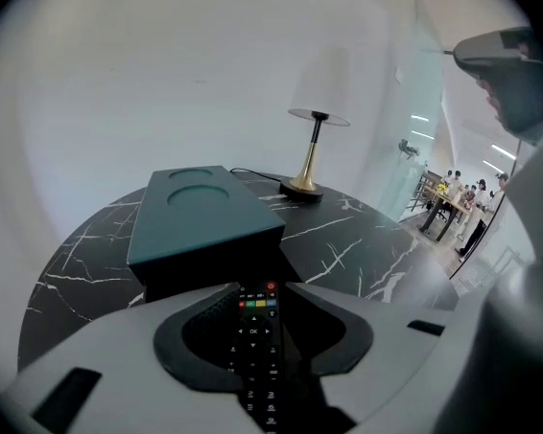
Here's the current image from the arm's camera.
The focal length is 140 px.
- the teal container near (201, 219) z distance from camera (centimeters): 13.9
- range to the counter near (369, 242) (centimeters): 27.2
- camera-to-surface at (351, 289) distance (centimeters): 17.4
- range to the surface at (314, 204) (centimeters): 37.6
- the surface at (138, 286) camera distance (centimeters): 11.6
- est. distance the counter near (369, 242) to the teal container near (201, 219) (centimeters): 31.2
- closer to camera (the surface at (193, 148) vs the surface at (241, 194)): surface at (241, 194)
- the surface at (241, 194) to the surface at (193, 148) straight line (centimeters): 35.3
